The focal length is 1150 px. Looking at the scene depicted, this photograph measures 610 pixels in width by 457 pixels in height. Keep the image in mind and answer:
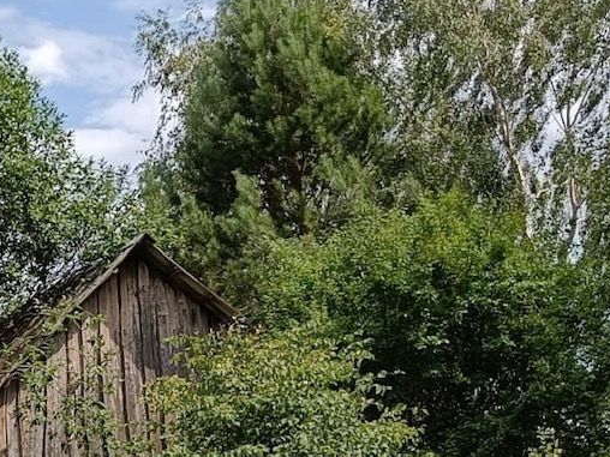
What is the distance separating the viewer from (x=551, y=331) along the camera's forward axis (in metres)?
14.7

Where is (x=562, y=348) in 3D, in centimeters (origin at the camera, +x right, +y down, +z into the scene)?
(312, 149, 1481)

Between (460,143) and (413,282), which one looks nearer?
(413,282)

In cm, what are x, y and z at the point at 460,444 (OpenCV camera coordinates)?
(186, 262, 1435)

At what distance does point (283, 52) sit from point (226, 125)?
1.86 meters

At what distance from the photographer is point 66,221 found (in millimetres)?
16464

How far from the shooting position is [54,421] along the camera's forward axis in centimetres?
1436

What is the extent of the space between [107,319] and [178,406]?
4808 millimetres

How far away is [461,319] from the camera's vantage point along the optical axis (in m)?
14.8

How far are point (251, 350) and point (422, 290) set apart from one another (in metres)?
4.26

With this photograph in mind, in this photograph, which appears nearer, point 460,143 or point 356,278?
point 356,278

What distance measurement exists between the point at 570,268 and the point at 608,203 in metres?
2.28

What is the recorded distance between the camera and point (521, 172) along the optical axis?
24.2 meters

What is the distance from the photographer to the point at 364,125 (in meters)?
24.2

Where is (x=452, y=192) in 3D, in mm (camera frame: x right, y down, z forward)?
(1982, -486, 16411)

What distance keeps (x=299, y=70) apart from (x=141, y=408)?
10.5m

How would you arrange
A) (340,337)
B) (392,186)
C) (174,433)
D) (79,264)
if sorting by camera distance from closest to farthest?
(174,433) < (340,337) < (79,264) < (392,186)

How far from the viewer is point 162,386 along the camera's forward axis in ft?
37.9

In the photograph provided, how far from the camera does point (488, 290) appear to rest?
14.8 metres

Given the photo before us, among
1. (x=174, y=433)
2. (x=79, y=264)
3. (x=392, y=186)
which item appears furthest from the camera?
(x=392, y=186)

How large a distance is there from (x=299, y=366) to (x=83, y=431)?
16.1ft

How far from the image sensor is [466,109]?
24551 mm

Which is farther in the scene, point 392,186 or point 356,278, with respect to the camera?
point 392,186
